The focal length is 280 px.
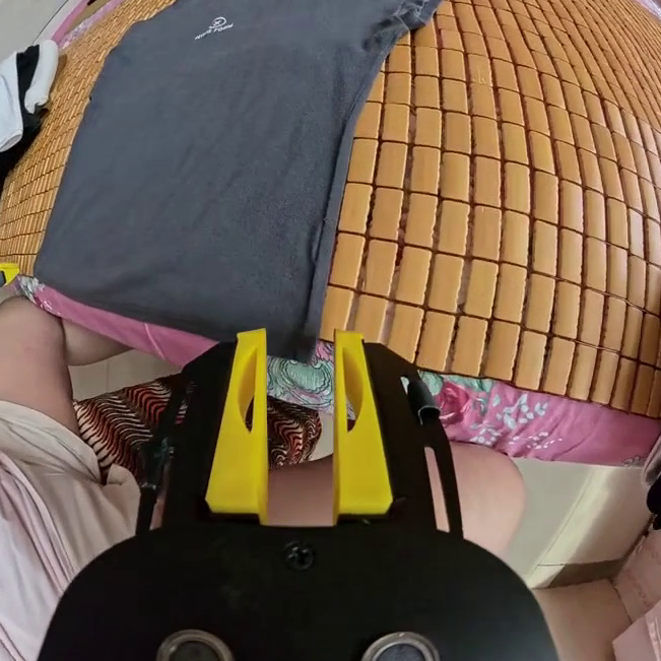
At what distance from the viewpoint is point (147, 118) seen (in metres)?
0.24

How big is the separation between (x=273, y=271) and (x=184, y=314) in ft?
0.31

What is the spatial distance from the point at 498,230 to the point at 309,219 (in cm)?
13.8

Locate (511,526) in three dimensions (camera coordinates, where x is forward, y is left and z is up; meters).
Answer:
(0.178, -0.155, -0.160)

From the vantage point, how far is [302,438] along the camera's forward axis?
1.821ft

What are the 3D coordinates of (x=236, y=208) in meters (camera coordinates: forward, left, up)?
(0.217, 0.077, 0.102)

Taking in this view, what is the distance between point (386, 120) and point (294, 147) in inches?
3.05

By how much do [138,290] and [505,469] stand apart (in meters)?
0.38

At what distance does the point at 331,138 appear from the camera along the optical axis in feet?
0.65

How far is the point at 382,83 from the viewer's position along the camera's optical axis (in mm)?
188

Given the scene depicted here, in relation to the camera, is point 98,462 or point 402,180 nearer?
point 402,180

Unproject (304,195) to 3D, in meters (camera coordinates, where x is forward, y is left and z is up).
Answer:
(0.204, 0.019, 0.104)

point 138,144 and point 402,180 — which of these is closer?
point 402,180

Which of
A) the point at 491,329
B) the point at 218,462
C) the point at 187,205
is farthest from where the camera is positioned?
the point at 187,205

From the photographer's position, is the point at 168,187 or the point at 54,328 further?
the point at 54,328

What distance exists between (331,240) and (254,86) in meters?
0.19

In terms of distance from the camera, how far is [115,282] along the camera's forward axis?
9.74 inches

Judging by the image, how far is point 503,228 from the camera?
17.7 cm

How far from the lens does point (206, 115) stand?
223 mm

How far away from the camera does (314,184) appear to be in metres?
0.20

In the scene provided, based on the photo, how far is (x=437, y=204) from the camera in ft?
0.61

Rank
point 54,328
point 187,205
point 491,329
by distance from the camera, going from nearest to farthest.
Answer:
1. point 491,329
2. point 187,205
3. point 54,328

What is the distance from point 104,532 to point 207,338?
213 millimetres
